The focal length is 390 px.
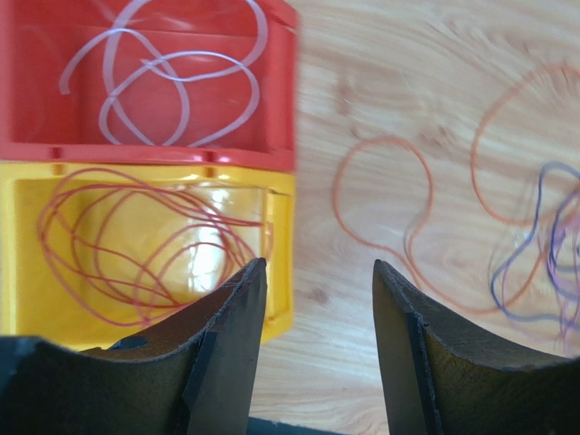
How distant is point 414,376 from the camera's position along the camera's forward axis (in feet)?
0.263

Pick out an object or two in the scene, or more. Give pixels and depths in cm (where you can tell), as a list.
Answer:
- cables (577, 249)
- glossy yellow bin (16, 253): 24.5 cm

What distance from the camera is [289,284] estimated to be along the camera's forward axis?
0.310 meters

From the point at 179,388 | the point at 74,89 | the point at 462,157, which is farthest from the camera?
the point at 462,157

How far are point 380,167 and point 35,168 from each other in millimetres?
246

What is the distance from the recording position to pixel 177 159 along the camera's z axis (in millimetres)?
245

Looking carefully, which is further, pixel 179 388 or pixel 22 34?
pixel 22 34

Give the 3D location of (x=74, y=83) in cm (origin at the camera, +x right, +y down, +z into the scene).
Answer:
(-16.3, -10.2, 31.1)

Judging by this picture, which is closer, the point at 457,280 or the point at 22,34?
the point at 22,34

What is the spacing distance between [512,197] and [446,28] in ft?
0.524

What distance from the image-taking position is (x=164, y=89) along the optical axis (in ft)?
1.044

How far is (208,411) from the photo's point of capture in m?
0.075

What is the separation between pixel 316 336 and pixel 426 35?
0.276 m

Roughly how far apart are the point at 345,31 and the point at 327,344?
0.266m

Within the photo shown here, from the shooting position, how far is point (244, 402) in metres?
0.109

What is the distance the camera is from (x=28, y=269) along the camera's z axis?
0.828 feet

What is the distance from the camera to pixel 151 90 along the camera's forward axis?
0.318m

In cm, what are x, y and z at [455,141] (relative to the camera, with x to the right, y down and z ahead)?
(14.6, -6.7, 33.4)
